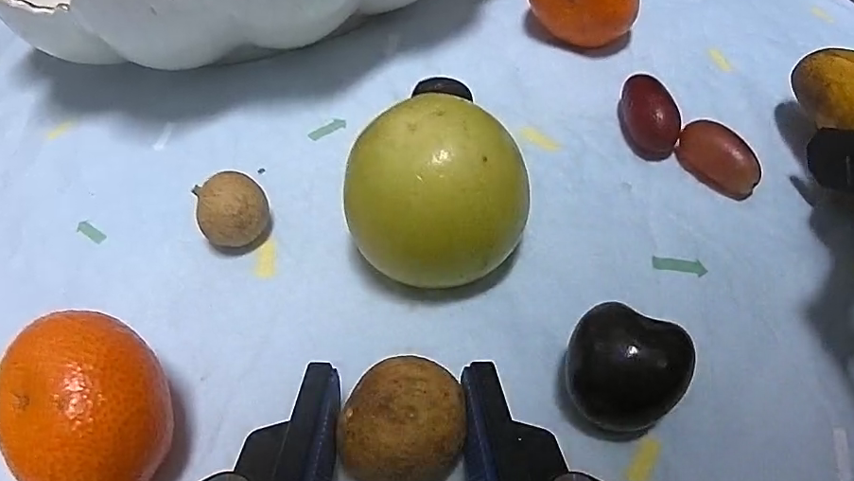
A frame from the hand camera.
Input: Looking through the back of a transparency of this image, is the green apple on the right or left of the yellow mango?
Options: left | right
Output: right
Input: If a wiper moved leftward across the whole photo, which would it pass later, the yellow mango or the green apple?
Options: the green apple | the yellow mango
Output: the green apple
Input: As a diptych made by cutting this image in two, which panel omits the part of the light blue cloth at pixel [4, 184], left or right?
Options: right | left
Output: right
